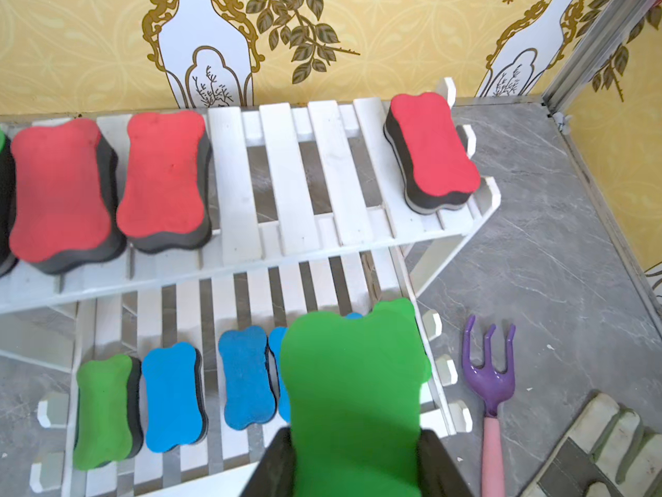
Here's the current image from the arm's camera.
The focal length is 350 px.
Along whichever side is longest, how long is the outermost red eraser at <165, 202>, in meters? 0.069 meters
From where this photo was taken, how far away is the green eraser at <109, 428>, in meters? 0.249 meters
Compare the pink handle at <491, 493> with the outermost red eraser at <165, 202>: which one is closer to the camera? the outermost red eraser
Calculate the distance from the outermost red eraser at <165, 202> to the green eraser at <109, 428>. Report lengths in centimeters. 18.4 centimeters
